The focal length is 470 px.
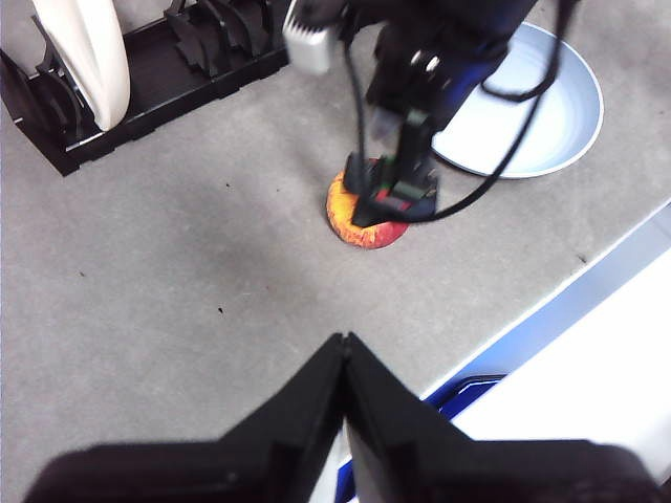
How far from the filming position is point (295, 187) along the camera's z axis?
448 mm

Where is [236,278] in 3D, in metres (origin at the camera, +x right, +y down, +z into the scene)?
(-0.093, 0.023, 0.412)

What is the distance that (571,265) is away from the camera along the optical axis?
0.422 metres

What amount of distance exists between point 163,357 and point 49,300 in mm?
112

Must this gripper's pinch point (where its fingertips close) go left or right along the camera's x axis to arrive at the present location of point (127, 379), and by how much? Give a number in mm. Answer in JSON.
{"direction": "left", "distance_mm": 171}

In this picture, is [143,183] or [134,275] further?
[143,183]

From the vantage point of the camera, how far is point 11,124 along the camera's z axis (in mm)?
472

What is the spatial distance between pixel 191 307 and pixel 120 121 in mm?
174

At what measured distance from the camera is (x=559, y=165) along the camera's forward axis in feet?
1.446

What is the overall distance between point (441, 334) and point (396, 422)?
0.324 m

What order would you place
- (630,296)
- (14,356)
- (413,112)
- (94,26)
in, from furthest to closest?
(630,296)
(14,356)
(94,26)
(413,112)

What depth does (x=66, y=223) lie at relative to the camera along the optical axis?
1.408 feet

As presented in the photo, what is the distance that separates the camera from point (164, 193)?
0.443m

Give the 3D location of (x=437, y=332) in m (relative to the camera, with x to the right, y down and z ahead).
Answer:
(0.079, 0.067, 0.397)

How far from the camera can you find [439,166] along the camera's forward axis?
0.459 meters

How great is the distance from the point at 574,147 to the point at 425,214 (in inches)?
7.83

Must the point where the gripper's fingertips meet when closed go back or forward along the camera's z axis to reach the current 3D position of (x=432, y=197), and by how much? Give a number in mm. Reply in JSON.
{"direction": "forward", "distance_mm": 229}

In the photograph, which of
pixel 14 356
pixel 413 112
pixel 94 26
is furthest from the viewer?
pixel 14 356

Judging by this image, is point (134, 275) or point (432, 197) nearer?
point (432, 197)

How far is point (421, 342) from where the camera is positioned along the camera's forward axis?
1.292 ft

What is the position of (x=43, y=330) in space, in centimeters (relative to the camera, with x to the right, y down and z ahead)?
(-24.5, 6.4, 39.1)

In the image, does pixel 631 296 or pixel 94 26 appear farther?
pixel 631 296

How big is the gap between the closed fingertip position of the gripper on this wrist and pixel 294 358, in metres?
0.273

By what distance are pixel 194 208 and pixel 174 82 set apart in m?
0.145

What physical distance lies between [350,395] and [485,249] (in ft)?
1.132

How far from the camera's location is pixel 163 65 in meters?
0.495

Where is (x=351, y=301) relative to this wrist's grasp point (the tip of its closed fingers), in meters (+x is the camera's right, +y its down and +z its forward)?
(0.006, 0.012, 0.283)
